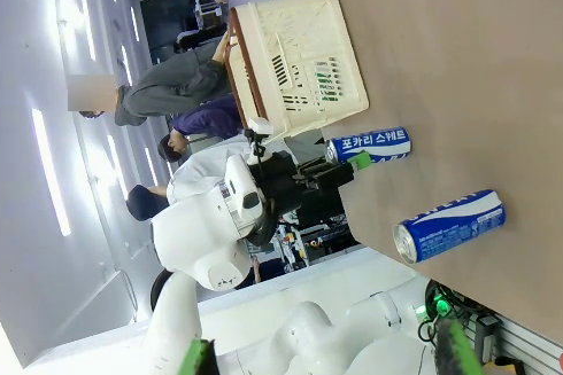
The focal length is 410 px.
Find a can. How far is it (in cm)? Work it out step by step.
Position in the image: (461, 220)
Opposite edges: (396, 247), (501, 204)
Apparent size = sqrt((501 - 396)**2 + (247 - 204)**2) = 113 px
Real size ~ 14.0 cm
Depth = focal length * real size / apparent size = 410 * 14.0 / 113 = 50.8 cm
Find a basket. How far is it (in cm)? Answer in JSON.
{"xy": [292, 65], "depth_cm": 71.0}
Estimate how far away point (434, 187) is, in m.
0.634
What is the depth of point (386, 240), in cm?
92.9
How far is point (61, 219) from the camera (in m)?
2.922
